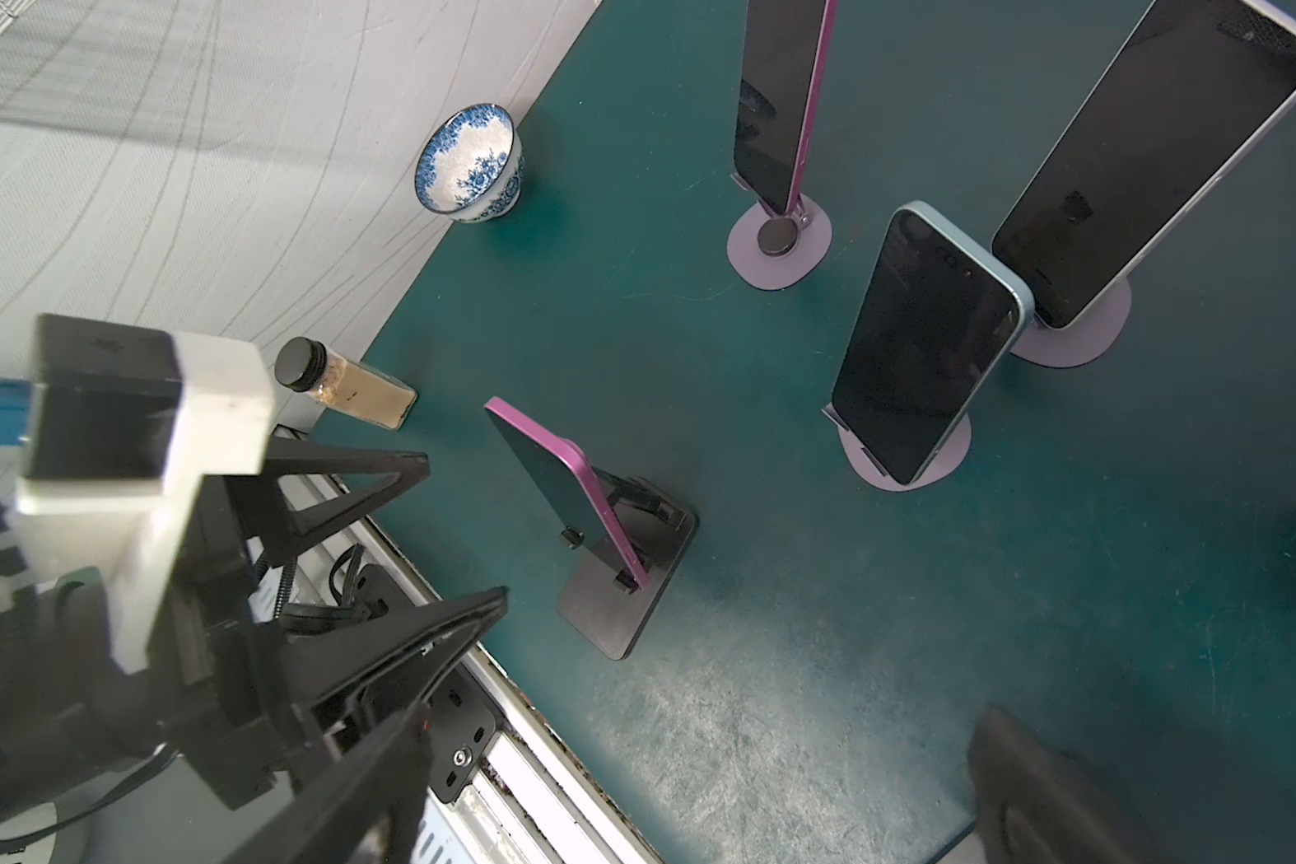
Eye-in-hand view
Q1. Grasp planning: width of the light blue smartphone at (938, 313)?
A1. 6.8 cm

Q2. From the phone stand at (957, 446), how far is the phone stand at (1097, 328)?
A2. 11.4 cm

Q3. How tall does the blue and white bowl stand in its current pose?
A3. 6.1 cm

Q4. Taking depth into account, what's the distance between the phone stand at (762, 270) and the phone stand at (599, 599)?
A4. 27.9 cm

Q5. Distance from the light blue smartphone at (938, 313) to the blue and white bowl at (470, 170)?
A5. 54.0 cm

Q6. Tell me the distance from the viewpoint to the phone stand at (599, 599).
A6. 42.1 cm

